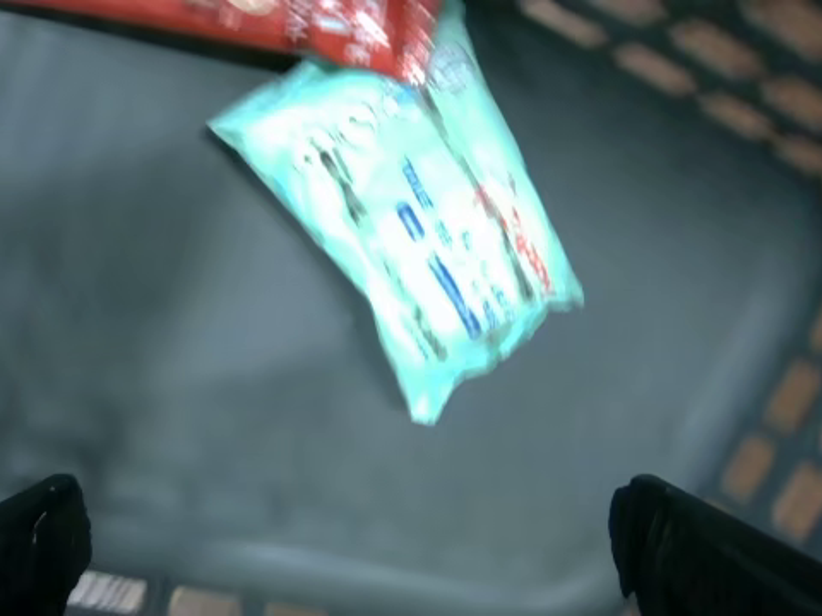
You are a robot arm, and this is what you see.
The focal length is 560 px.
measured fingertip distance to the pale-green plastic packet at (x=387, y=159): 10 centimeters
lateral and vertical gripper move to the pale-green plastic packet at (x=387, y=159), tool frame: 1 centimeter right, 4 centimeters up
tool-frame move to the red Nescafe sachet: 0 centimeters right, 7 centimeters up, 10 centimeters forward
